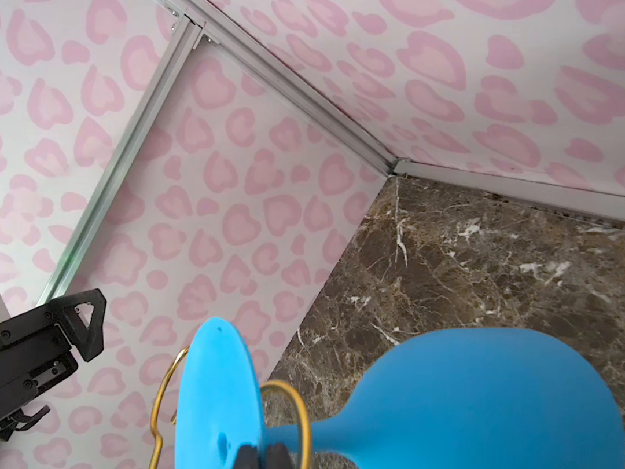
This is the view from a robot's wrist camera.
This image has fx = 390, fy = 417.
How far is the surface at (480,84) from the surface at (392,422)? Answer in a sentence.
In the real scene, the surface at (480,84) and the surface at (392,422) are separated by 0.330 m, point to point.
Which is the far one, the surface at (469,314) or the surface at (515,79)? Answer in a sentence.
Given the surface at (469,314) and the surface at (515,79), the farther one from the lens is the surface at (469,314).
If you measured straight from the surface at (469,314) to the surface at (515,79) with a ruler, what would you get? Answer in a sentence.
Measured in 3D, the distance from the surface at (469,314) to the surface at (515,79) is 0.228 m.
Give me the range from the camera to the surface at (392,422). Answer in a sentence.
Looking through the camera, the surface at (392,422) is about 0.130 m away.
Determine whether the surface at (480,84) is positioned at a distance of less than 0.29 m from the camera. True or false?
False.
